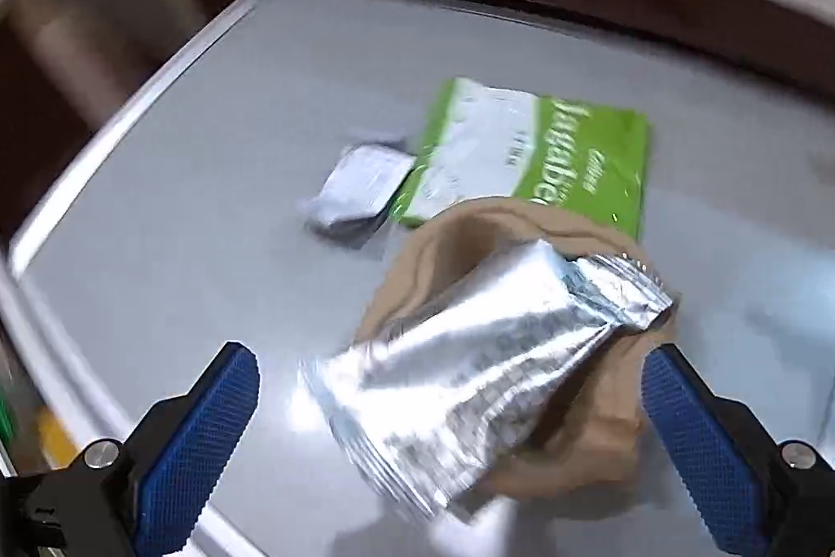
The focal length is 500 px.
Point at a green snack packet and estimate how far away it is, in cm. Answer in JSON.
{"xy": [534, 161], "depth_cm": 24.2}
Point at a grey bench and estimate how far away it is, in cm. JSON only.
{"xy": [192, 259], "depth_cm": 26.4}
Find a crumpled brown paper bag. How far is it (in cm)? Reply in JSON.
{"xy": [583, 422], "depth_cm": 15.0}
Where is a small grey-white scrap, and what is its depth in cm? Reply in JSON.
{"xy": [363, 186], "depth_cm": 26.1}
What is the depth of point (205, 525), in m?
0.18
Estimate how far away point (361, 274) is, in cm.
24.1
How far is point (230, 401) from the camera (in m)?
0.09
